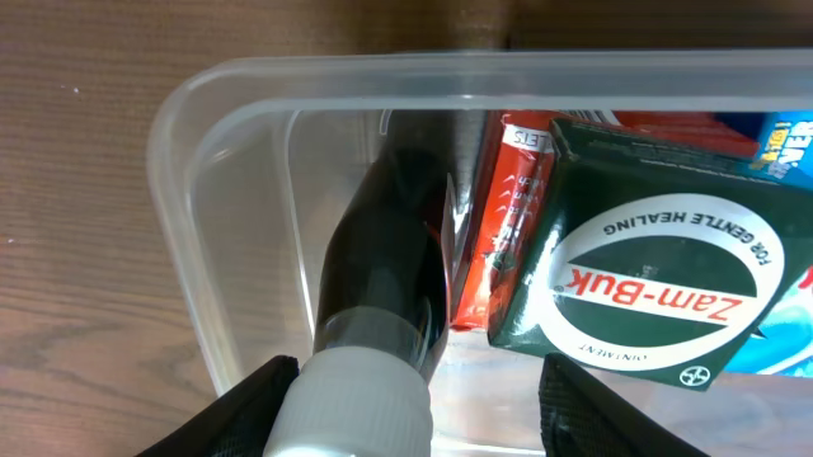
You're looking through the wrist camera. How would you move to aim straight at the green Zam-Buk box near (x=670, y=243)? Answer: Correction is 2.3 in to the right and 1.1 in up.
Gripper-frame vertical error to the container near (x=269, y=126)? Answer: The TCP, moving up or down in the gripper frame to center on the container near (x=269, y=126), needs to go 1.5 in up.
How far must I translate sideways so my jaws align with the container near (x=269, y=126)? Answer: Estimate: 2.1 in to the left.
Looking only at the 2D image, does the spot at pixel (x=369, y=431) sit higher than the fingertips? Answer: No.
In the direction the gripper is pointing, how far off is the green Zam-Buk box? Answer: The green Zam-Buk box: 0.4 in.
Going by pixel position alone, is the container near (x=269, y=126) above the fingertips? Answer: Yes.
